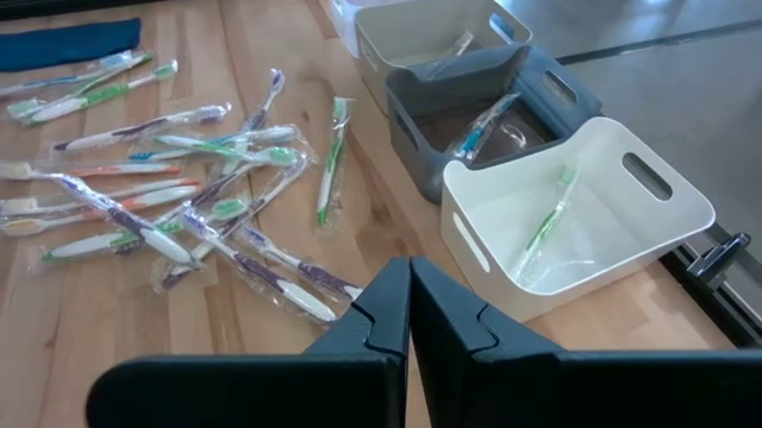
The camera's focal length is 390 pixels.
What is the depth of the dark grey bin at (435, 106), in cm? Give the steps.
Actual span ~ 20.7 cm
Edge pixels: (394, 148), (560, 65)
Span in the image = sqrt((560 - 394)**2 + (148 - 65)**2) = 186 px
Depth = focal length * actual span / span in the image = 390 * 20.7 / 186 = 43.4 cm
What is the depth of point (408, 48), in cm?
55.4
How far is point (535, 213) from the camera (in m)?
0.399
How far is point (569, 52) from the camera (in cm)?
209.6
